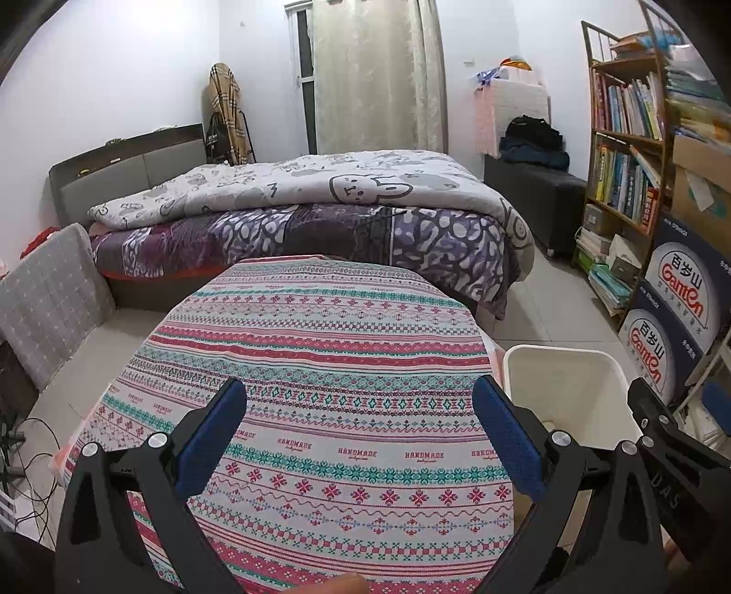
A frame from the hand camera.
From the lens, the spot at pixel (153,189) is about 135 cm away.
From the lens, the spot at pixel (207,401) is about 33 cm away.
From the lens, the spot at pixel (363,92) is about 203 cm away.
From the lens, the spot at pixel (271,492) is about 23 cm away.
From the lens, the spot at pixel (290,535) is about 19 cm away.
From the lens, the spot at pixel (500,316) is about 62 cm away.
